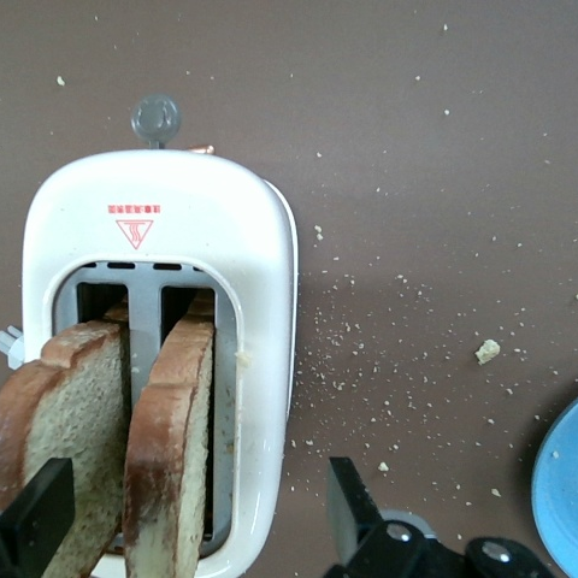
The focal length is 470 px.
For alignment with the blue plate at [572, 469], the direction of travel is right.
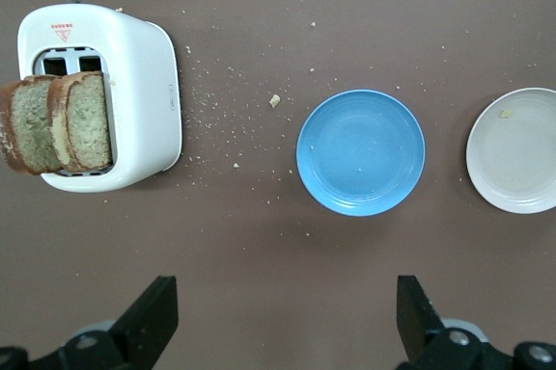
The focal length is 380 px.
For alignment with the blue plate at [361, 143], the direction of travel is right.
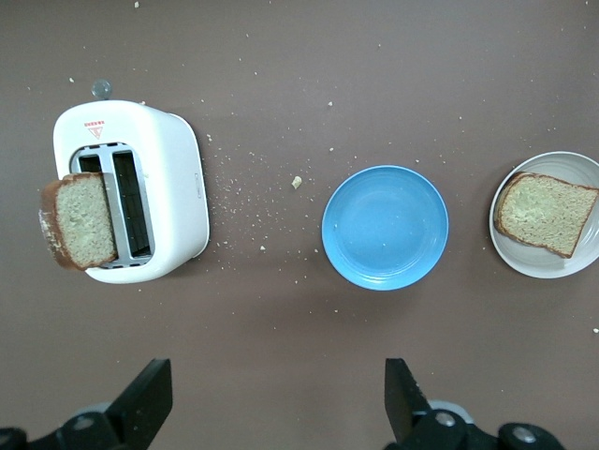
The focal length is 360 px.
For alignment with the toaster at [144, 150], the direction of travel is left.
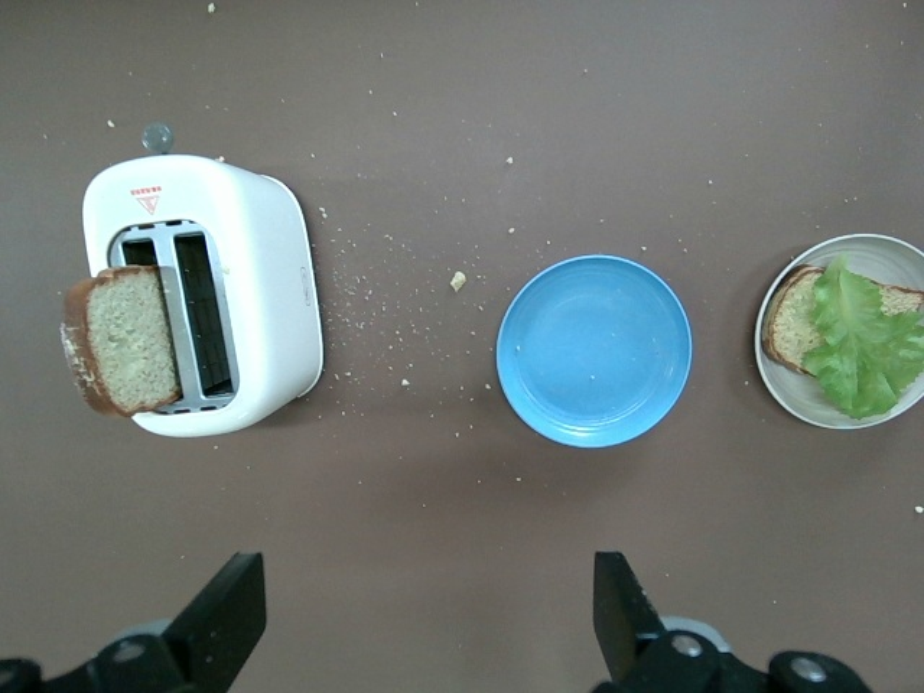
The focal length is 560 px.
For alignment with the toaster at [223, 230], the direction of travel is left.
